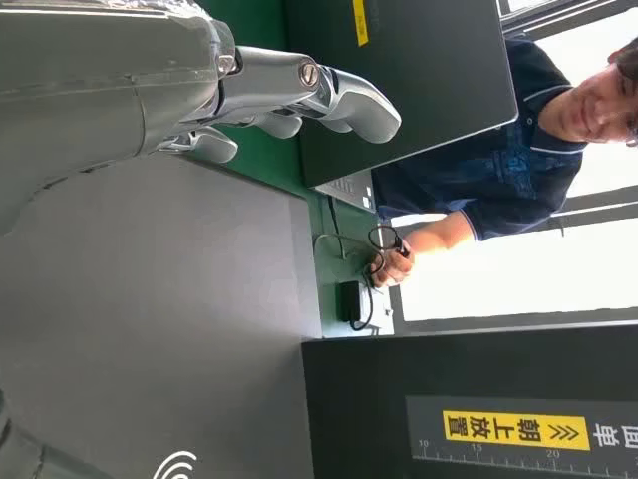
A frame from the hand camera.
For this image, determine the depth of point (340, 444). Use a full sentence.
Point (340, 444) sits 15.1 inches from the camera.
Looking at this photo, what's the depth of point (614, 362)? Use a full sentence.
The depth of point (614, 362) is 12.0 inches.
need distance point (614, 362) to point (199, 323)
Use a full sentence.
The distance from point (614, 362) to point (199, 323) is 11.1 inches.
